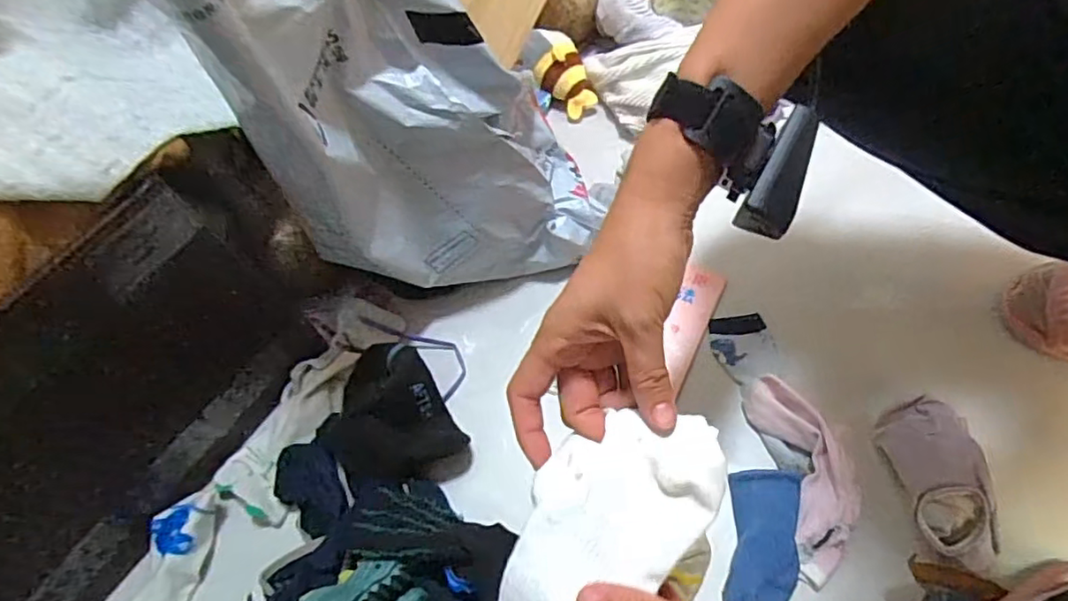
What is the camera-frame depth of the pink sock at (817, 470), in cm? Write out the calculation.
Opposite edges: (750, 378), (824, 587)
True span across the line of sight ≈ 19.0 cm
Apparent span = √((824 - 750)² + (587 - 378)²) = 222 px
Focal length ≈ 610 px
Distance = focal length × true span / apparent span = 610 × 19.0 / 222 = 52.2 cm
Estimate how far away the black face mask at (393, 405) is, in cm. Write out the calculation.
Opposite edges: (373, 344), (448, 477)
True span across the line of sight ≈ 14.0 cm
Apparent span = √((448 - 373)² + (477 - 344)²) = 153 px
Distance = focal length × true span / apparent span = 610 × 14.0 / 153 = 55.8 cm
